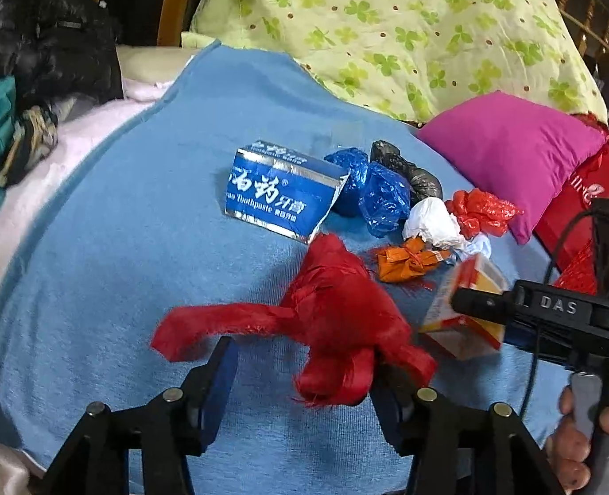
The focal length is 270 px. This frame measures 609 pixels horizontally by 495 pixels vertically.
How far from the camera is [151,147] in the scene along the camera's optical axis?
0.915 ft

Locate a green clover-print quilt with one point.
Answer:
[421, 36]

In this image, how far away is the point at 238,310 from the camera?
0.141 m

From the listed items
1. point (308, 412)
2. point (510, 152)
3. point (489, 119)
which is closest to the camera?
point (308, 412)

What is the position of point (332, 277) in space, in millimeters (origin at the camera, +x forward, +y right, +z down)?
(135, 14, 15)

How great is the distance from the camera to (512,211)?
234mm

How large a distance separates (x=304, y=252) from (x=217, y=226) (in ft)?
0.244

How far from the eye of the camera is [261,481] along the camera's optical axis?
0.358 ft

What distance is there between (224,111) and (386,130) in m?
0.336

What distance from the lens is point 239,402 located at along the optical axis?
0.137 m

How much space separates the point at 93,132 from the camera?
29.2 centimetres

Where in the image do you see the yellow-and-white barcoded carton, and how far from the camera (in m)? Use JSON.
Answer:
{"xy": [465, 319], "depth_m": 0.162}

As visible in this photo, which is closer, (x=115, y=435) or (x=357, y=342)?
(x=115, y=435)

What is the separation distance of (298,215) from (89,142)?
1.052 feet

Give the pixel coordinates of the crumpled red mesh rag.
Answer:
[337, 319]

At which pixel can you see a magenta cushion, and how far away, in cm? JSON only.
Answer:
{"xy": [514, 154], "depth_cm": 39.2}

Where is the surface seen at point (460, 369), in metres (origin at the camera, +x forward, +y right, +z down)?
(0.182, 0.130, 0.097)

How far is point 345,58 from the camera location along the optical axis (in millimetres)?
729

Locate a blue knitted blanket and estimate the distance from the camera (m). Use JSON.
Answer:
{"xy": [89, 253], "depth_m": 0.166}

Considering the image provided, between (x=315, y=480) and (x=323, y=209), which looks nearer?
(x=315, y=480)

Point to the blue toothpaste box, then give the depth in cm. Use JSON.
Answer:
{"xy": [279, 195], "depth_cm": 21.4}

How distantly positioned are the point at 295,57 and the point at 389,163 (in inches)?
25.29

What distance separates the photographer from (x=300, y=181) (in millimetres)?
208
